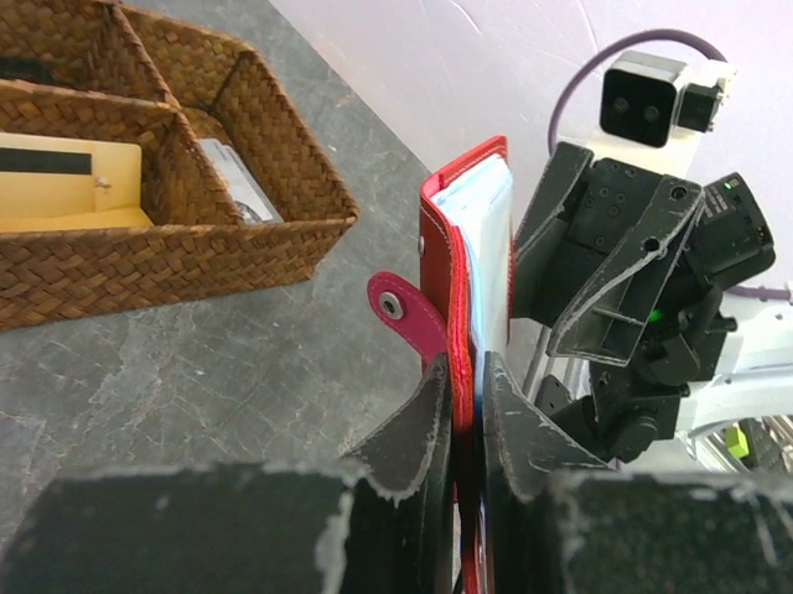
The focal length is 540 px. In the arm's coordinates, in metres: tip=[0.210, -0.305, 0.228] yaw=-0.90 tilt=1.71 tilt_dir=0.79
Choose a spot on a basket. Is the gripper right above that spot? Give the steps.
Basket: at (50, 42)
Going straight down, the gripper lands: below the picture
Error right in the picture ~ -0.222 m
Error up in the picture ~ 0.274 m
Picture right, in the arm's axes = (cos(yaw), sin(yaw)) = (cos(-0.90), sin(-0.90)) = (0.622, -0.783)
Picture up, in the arm's axes = (-sin(yaw), cos(yaw)) = (0.783, 0.622)
Move = error right * picture right + error up * picture up = -0.222 * (0.622, -0.783) + 0.274 * (0.783, 0.622) = (0.076, 0.344) m
New position = tip + move = (0.210, -0.305) + (0.076, 0.344) = (0.286, 0.039) m
Distance to move = sqrt(0.076**2 + 0.344**2) = 0.352 m
Lined up (within 0.02 m)? 0.352 >= 0.02, so no
